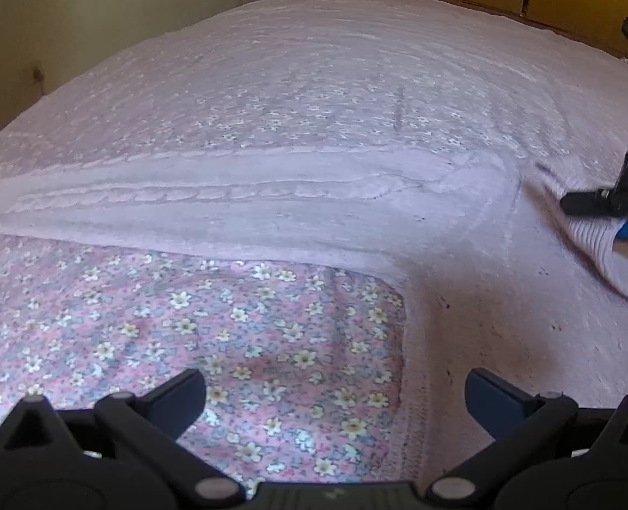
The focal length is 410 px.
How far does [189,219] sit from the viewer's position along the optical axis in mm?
282

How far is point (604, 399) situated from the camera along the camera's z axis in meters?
0.180

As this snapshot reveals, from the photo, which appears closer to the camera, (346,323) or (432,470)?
(432,470)

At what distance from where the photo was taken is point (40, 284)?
0.771ft

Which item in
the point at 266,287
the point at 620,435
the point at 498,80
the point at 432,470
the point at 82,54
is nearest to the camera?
the point at 620,435

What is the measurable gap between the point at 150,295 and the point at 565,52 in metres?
1.209

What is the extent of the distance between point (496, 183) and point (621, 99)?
25.40 inches

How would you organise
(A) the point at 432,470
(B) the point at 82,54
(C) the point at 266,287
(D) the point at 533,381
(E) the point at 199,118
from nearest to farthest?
(A) the point at 432,470
(D) the point at 533,381
(C) the point at 266,287
(E) the point at 199,118
(B) the point at 82,54

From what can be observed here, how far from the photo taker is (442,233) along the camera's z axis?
279 mm

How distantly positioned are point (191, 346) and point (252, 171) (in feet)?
0.548

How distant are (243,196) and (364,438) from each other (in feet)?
0.650

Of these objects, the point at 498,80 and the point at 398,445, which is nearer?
the point at 398,445

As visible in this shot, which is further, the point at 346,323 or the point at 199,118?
the point at 199,118

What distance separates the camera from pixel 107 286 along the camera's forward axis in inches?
9.26

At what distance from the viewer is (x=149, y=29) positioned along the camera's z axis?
1.792m

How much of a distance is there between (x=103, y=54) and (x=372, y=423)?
2.026m

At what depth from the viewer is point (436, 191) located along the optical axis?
0.314 metres

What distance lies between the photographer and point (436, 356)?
20.4 centimetres

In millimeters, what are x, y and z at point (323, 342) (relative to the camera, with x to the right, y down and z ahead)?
(5, 46, 212)

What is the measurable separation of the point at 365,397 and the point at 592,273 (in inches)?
8.05

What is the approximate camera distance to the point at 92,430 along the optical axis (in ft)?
0.272

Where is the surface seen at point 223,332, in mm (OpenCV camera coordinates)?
(-50, 42, 216)

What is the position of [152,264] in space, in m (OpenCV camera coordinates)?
(-0.105, 0.005, 0.251)
